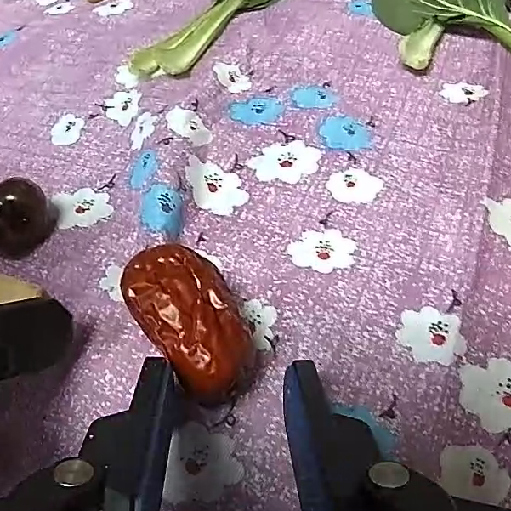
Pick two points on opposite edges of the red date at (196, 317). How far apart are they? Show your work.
Actual span ≈ 2.4 cm
Edges: (154, 346), (232, 293)
Apparent span = √((232 − 154)² + (346 − 293)²) = 94 px
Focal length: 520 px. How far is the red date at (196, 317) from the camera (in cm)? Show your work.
Depth = focal length × actual span / apparent span = 520 × 2.4 / 94 = 13.3 cm
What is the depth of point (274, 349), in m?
0.143
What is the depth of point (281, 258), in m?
0.164
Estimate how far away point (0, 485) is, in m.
0.123
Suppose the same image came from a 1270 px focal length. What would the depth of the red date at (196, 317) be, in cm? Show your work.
Depth = focal length × actual span / apparent span = 1270 × 2.4 / 94 = 32.4 cm
